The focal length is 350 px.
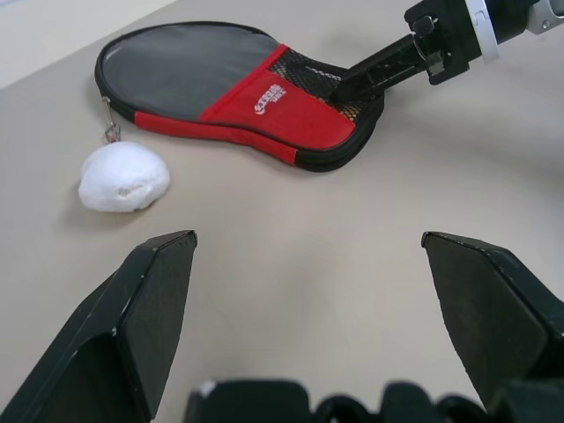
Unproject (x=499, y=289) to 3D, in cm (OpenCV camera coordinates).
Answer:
(4.4, 1.5, 6.9)

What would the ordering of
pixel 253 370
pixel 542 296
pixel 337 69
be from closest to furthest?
pixel 542 296
pixel 253 370
pixel 337 69

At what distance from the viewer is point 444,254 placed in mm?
93

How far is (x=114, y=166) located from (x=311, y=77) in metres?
0.184

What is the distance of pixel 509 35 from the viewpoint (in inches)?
9.29

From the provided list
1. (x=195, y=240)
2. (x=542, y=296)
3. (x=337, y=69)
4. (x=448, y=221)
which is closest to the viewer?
(x=542, y=296)

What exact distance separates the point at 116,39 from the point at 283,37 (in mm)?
177

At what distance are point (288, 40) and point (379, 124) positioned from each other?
0.521 ft

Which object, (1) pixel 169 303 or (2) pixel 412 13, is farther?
(2) pixel 412 13

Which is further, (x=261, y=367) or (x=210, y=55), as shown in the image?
(x=210, y=55)

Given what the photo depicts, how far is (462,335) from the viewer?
8.2cm

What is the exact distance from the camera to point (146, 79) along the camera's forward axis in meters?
0.317

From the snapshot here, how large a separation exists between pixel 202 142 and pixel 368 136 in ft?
0.447

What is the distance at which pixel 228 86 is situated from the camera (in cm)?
30.2

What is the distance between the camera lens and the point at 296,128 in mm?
264

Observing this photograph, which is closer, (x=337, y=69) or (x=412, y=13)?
(x=412, y=13)

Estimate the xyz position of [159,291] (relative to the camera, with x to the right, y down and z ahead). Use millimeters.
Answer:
(-26, 16, 73)

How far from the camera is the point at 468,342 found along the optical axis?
0.258ft

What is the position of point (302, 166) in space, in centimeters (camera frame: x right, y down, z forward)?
(1.6, -3.6, 26.4)

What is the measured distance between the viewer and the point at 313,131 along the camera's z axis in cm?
26.2

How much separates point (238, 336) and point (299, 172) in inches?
5.19

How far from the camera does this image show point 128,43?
357 mm

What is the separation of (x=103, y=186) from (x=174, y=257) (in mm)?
157
